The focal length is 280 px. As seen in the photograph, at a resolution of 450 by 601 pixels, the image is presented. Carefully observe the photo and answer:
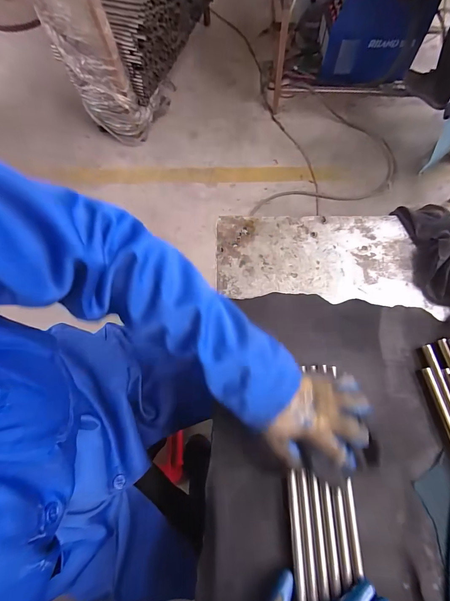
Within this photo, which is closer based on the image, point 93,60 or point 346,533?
point 346,533

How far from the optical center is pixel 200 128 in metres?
1.548

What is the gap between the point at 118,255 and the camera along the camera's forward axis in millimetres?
284

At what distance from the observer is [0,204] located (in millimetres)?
224

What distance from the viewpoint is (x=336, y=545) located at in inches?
12.33

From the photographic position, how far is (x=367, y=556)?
0.302 metres

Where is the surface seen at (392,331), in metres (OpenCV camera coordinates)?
(0.264, 0.051, 0.404)

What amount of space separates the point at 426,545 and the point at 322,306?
34.1 centimetres

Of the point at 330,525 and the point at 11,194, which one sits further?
the point at 330,525

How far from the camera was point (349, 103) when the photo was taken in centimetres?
148.4

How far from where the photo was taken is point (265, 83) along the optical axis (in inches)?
63.39

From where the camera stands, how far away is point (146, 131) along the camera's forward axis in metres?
1.501

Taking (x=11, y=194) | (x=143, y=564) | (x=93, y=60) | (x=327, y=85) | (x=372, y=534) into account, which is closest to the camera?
(x=11, y=194)

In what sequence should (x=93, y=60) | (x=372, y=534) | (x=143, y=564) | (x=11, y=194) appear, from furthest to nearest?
(x=93, y=60) → (x=143, y=564) → (x=372, y=534) → (x=11, y=194)

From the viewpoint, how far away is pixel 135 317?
0.309 m

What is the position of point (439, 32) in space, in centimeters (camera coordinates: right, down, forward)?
(122.6, -148.5, 158.4)

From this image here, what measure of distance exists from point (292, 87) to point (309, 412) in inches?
67.15

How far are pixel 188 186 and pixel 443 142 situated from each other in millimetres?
1204

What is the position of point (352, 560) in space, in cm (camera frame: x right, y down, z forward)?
(16.0, 32.3, 30.0)

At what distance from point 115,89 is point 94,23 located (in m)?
0.214

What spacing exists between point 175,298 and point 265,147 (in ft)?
4.703

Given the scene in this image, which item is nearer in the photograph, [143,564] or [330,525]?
[330,525]

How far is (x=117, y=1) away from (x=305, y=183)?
3.286ft
